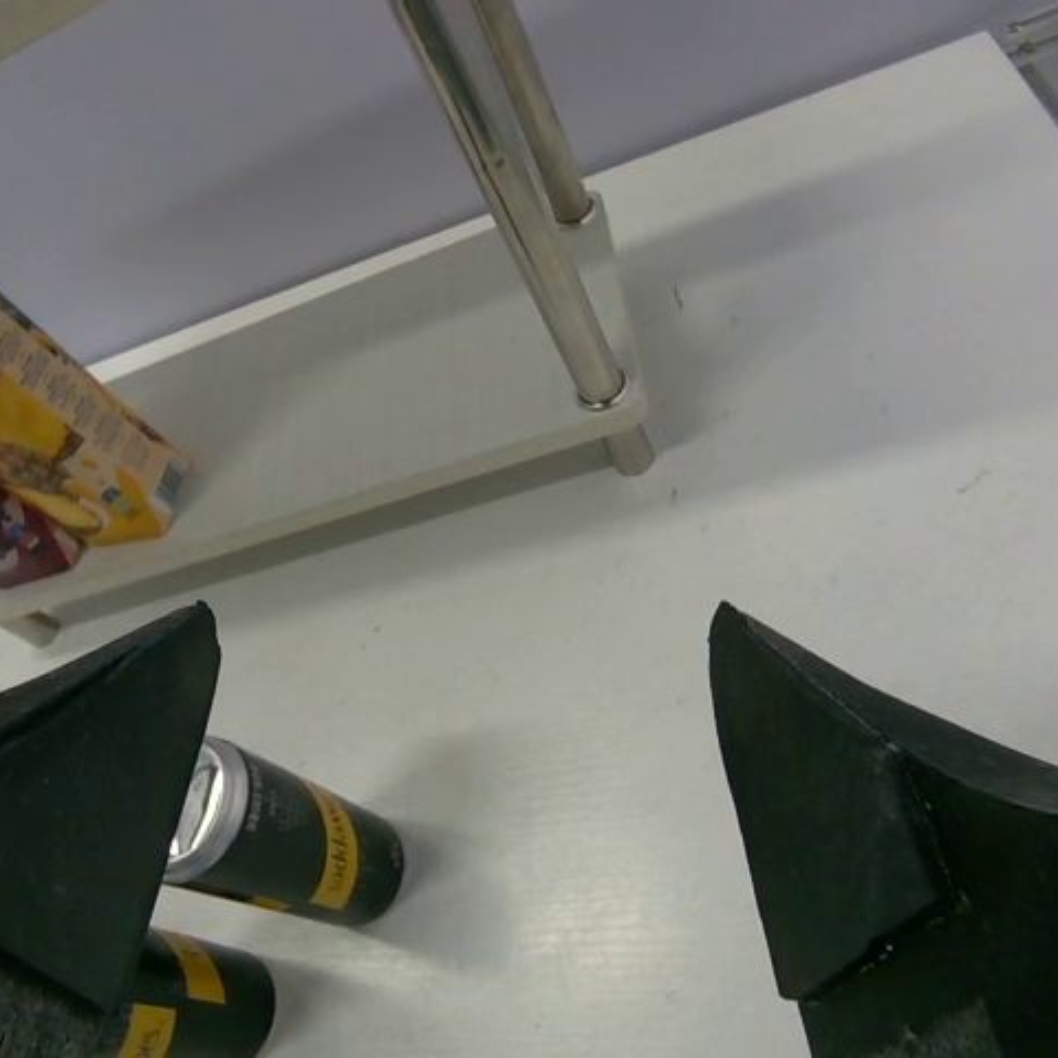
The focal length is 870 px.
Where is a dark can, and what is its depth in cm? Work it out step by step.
Position in the image: (285, 838)
Endpoints: (271, 910), (310, 784)
Size in the image = √((310 - 271)² + (910 - 784)²) = 132 px
True size ≈ 5.3 cm
Distance from the camera = focal length · true size / size in the image = 870 · 5.3 / 132 = 34.9 cm
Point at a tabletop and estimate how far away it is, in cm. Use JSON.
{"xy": [827, 510], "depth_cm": 44.9}
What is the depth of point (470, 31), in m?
0.316
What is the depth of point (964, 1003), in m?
0.069
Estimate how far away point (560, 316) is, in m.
0.415
